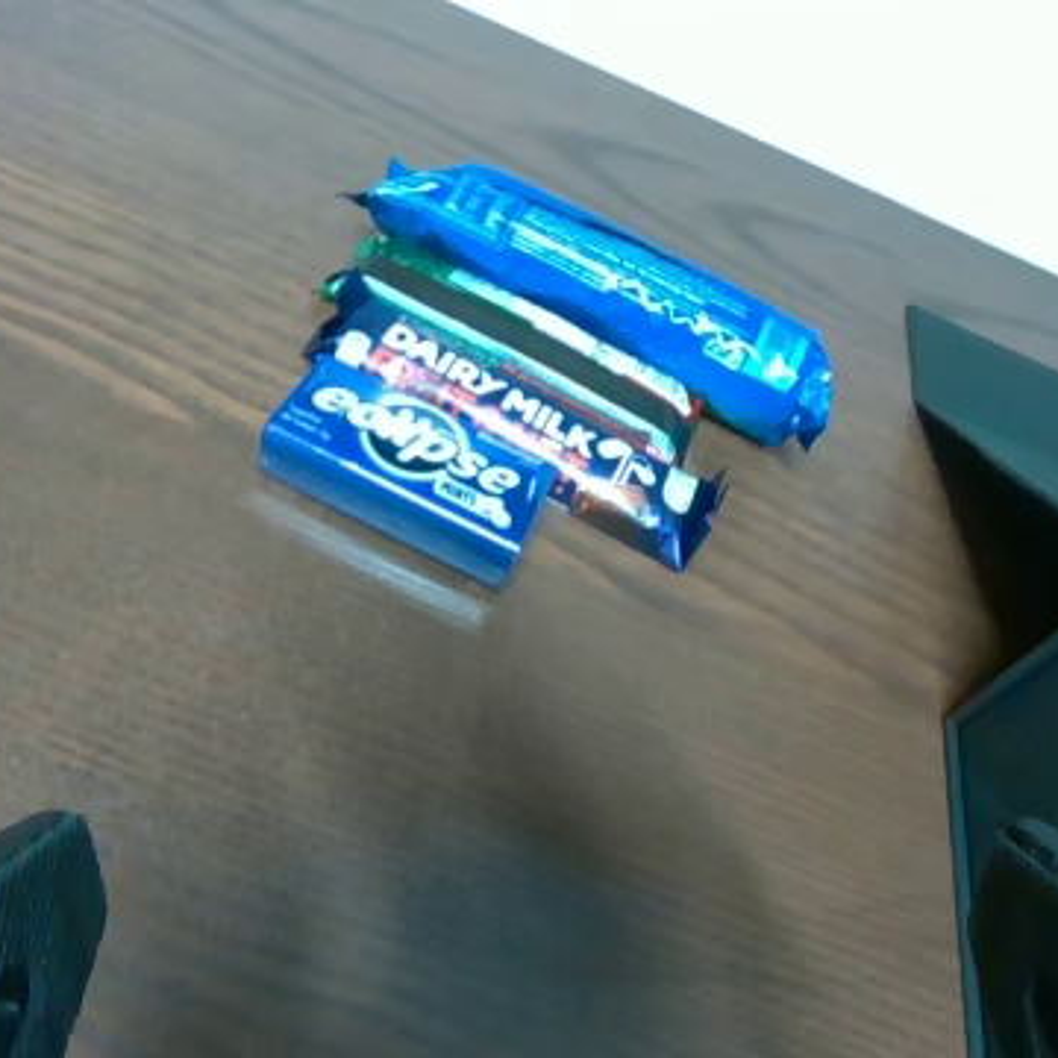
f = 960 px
To blur out the blue wrapper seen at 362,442 for privacy, which half of the image should I blur, left or right?
left
If the photo were rotated 90 degrees clockwise, which would be further left: the shiny blue foil packet seen at 518,236 or the blue wrapper?
the blue wrapper
If the robot kept only the left half of the image, would the blue wrapper still be visible?
yes
With y measured upward from the image's bottom edge, is the y of the shiny blue foil packet seen at 518,236 greater than the y of the blue wrapper?
yes
